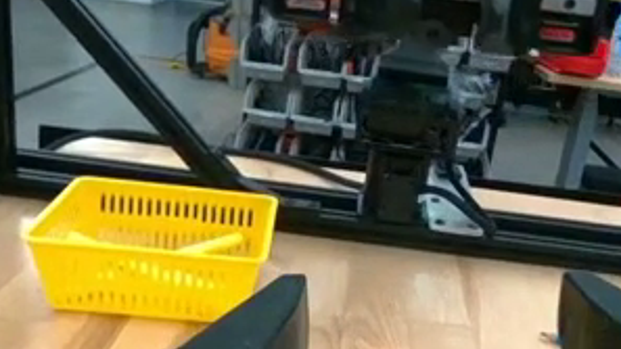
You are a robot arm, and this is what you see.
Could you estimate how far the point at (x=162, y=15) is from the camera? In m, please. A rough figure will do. 5.26 metres
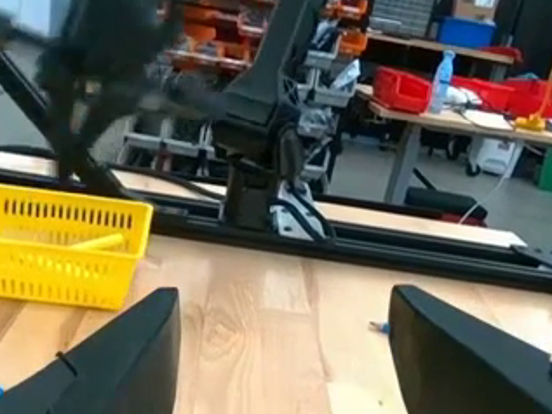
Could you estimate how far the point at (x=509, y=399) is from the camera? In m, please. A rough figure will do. 0.07 metres
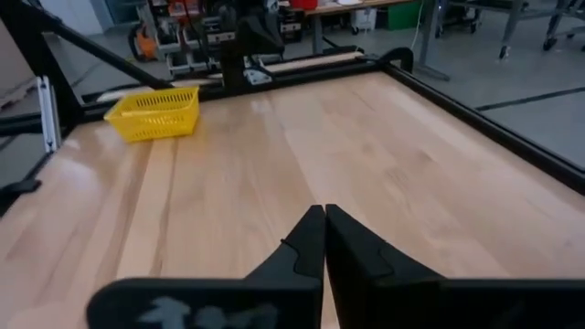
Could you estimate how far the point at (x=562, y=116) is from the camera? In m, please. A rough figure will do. 2.13 metres
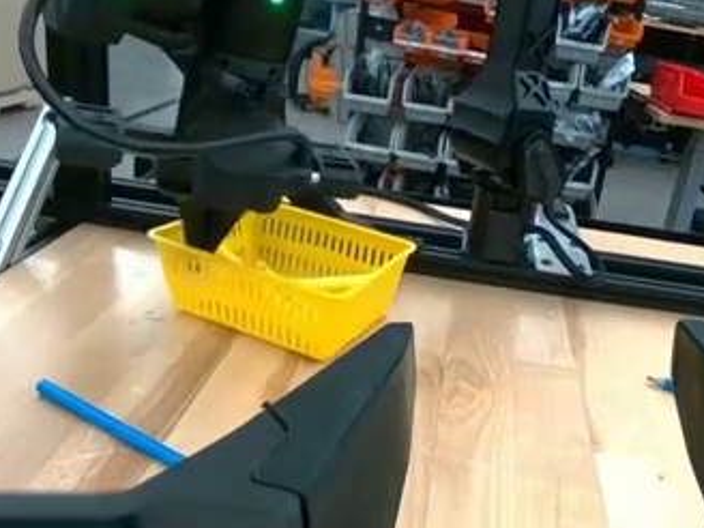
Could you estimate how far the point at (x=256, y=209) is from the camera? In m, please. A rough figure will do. 0.41 metres
